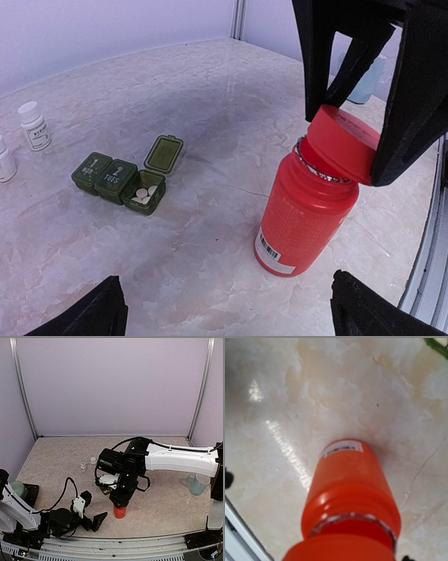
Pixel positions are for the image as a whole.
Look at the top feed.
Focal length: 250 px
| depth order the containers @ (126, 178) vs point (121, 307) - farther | The containers @ (126, 178) |
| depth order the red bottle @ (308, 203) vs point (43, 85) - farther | Point (43, 85) |
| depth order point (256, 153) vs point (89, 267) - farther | Point (256, 153) |
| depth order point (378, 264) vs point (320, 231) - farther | Point (378, 264) |
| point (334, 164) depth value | 106 mm |
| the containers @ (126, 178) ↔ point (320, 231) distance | 165 mm |
